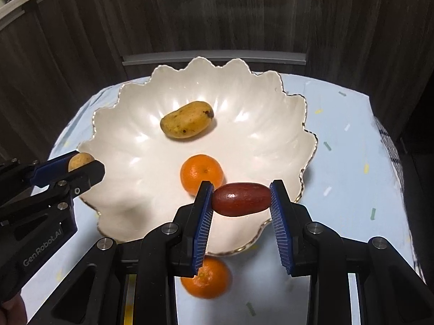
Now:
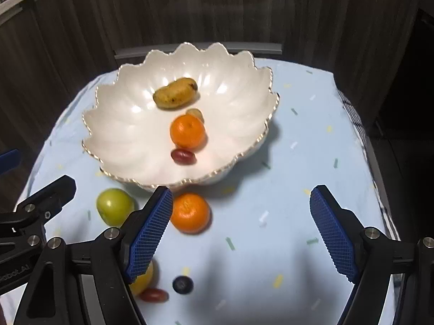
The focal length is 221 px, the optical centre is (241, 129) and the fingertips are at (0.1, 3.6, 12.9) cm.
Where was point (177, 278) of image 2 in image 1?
out of view
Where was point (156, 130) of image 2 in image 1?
[165, 167]
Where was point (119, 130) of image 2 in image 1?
[121, 163]
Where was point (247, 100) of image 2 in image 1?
[273, 133]
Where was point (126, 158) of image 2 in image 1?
[129, 201]
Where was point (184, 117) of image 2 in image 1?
[198, 159]
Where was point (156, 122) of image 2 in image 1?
[164, 155]
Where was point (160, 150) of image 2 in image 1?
[169, 195]
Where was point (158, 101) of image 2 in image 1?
[166, 131]
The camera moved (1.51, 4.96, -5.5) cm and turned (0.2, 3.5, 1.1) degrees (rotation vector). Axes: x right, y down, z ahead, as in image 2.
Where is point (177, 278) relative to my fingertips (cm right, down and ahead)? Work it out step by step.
In image 1: out of view, so can't triangulate
Estimated depth ≈ 17.8 cm
Right of the camera ≈ -6.4 cm
Down from the camera ≈ 15.1 cm
Offset = (right, down, depth) - fingertips = (-6.4, 15.1, 17.8) - (0.1, 3.6, 12.9) = (-6.5, 11.5, 4.9) cm
Between the fingers? no
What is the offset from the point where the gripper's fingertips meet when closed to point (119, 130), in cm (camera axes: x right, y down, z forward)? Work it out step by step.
In image 1: (121, 163)
Lens distortion: too large to triangulate
Estimated depth ≈ 30.9 cm
Right of the camera ≈ -19.1 cm
Down from the camera ≈ 0.1 cm
Offset = (right, down, depth) - fingertips = (-19.1, 0.1, 30.9) - (0.1, 3.6, 12.9) = (-19.2, -3.5, 18.0) cm
Between the fingers? no
